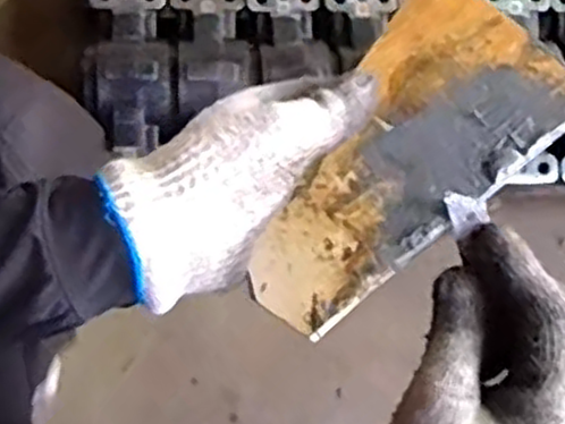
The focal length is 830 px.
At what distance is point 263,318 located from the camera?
3.207 ft

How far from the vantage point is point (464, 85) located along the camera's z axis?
0.405m

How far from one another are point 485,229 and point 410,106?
0.241 feet

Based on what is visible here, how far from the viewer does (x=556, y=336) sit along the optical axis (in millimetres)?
350

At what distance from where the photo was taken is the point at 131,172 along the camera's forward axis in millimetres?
371

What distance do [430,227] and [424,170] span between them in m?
0.029

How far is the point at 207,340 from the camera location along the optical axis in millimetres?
975

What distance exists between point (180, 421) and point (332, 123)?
2.052 feet

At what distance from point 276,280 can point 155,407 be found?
23.36 inches

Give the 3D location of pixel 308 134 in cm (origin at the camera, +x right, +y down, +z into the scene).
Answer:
(1.2, -3.6, 38.1)

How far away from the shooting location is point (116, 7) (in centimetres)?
90.8

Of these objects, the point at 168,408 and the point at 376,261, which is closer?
the point at 376,261

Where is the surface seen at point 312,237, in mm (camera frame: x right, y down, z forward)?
(14, 12, 401)

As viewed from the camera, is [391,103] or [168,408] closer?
[391,103]

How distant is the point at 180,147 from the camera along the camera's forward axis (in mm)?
376

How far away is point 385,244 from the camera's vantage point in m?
0.389

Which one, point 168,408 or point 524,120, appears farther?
point 168,408

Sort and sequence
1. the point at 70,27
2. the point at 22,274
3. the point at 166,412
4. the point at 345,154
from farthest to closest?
the point at 70,27, the point at 166,412, the point at 345,154, the point at 22,274

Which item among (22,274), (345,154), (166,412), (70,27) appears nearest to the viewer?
(22,274)

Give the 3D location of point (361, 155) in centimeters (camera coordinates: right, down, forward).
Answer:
(3.9, -2.8, 40.9)

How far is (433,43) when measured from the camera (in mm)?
417

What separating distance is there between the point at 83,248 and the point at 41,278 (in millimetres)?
23

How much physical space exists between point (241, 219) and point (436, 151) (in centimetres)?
10.0
